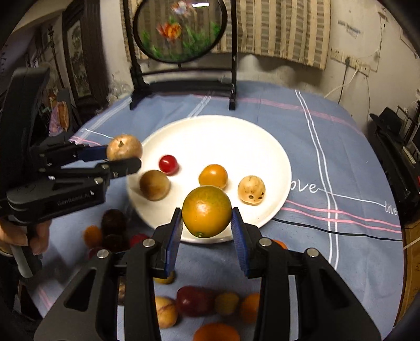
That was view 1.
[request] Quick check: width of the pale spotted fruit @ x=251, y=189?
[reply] 0.037 m
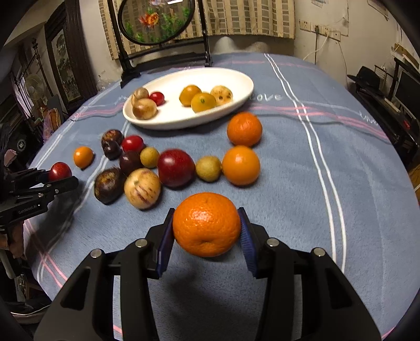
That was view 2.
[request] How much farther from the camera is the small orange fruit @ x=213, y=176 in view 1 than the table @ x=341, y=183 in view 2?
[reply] 0.075 m
